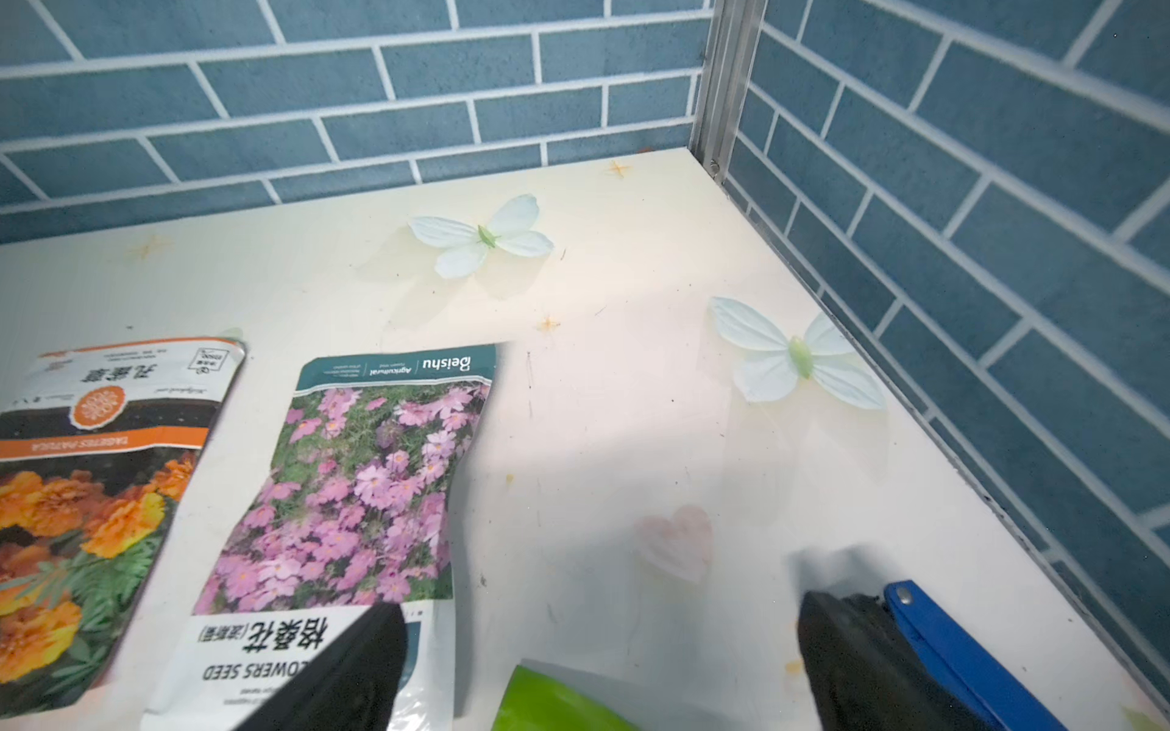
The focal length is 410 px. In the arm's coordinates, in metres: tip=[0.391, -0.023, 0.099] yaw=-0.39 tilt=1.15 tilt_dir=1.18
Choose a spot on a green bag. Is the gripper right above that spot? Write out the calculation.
Green bag: at (557, 702)
Spot straight below the gripper: (592, 665)
Offset right in the image ~ -0.013 m
Offset up in the image ~ -0.012 m
Image right, in the arm's axes = (cos(yaw), sin(yaw)) = (cos(-0.39), sin(-0.39)) = (0.925, -0.380)
Image up, in the arm's axes = (-sin(yaw), cos(yaw)) = (0.380, 0.925)
Move = offset right * image right + offset up * image up = -0.013 * (0.925, -0.380) + (-0.012) * (0.380, 0.925) = (-0.017, -0.006) m
New position = tip + move = (0.391, -0.023) + (-0.017, -0.006) = (0.374, -0.029) m
Distance to move = sqrt((-0.017)**2 + (-0.006)**2) = 0.018 m
Lined up (within 0.02 m)? 0.018 < 0.02, so yes
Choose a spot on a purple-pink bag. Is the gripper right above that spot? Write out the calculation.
Purple-pink bag: at (354, 493)
Spot straight below the gripper: (592, 665)
Offset right in the image ~ -0.113 m
Offset up in the image ~ 0.061 m
Image right, in the arm's axes = (cos(yaw), sin(yaw)) = (cos(-0.39), sin(-0.39)) = (0.925, -0.380)
Image up, in the arm's axes = (-sin(yaw), cos(yaw)) = (0.380, 0.925)
Move = offset right * image right + offset up * image up = -0.113 * (0.925, -0.380) + 0.061 * (0.380, 0.925) = (-0.081, 0.099) m
New position = tip + move = (0.391, -0.023) + (-0.081, 0.099) = (0.310, 0.076) m
Distance to move = sqrt((-0.081)**2 + 0.099**2) = 0.128 m
Lined up (within 0.02 m)? 0.128 >= 0.02, so no
